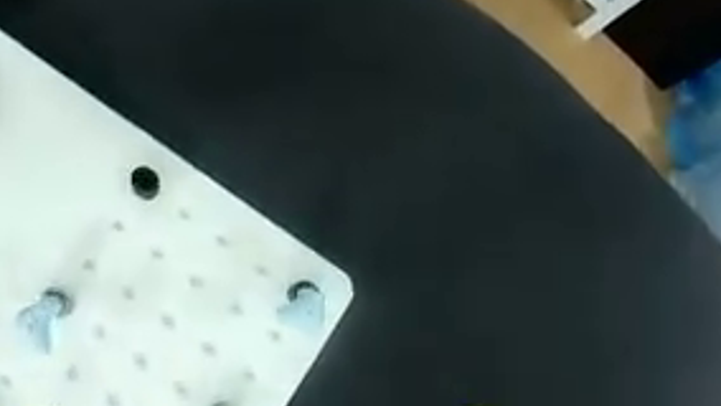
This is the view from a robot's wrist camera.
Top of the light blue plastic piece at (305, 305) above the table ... 2 cm
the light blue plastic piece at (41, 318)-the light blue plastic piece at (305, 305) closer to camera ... The light blue plastic piece at (41, 318)
